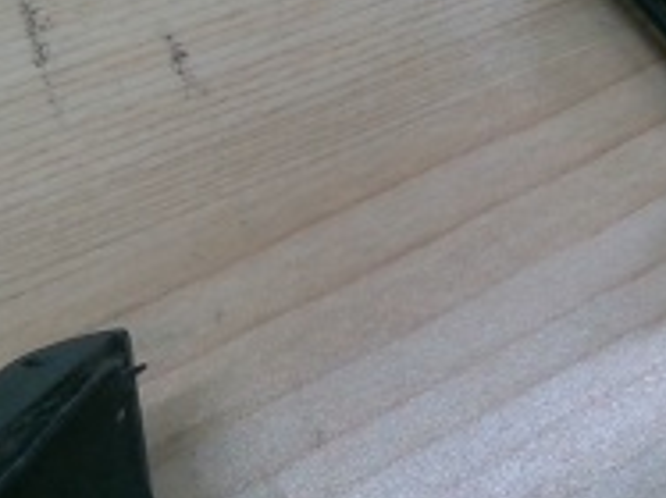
Which one is less deep in the scene, the spot at pixel 236,393 or the spot at pixel 229,144? -> the spot at pixel 236,393
Report the depth value at the spot at pixel 300,30. In centimeters, please. -> 14.0 cm
Distance of the spot at pixel 539,382 from the lens in centimeters? -> 10.1 cm
In the actual world, the spot at pixel 172,474 is how far from the spot at pixel 539,382 in centimeters? -> 5.0 cm
